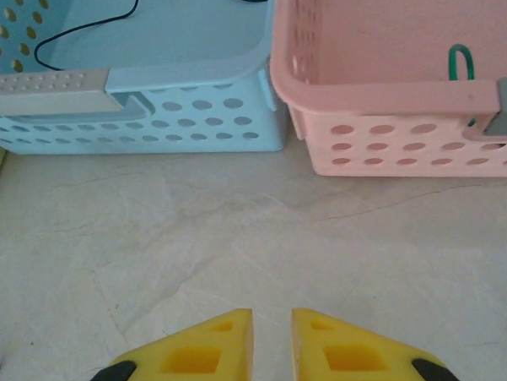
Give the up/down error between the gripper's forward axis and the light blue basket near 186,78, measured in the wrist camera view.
Up by 0.059 m
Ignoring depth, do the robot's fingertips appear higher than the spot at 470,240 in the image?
No
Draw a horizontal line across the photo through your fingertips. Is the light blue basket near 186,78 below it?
No
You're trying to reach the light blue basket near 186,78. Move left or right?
Left
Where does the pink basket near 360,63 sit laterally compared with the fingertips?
Right by 0.054 m
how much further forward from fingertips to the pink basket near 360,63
Approx. 0.146 m
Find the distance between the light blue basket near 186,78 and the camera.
Approx. 0.118 m
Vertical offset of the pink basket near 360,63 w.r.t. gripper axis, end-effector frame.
Up by 0.059 m
